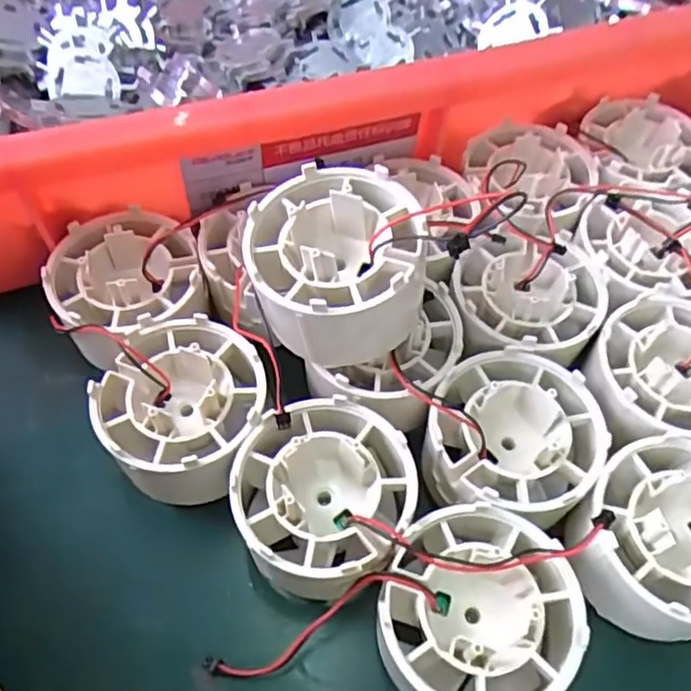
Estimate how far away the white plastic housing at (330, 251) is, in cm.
19.8
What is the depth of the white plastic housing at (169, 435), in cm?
21.5
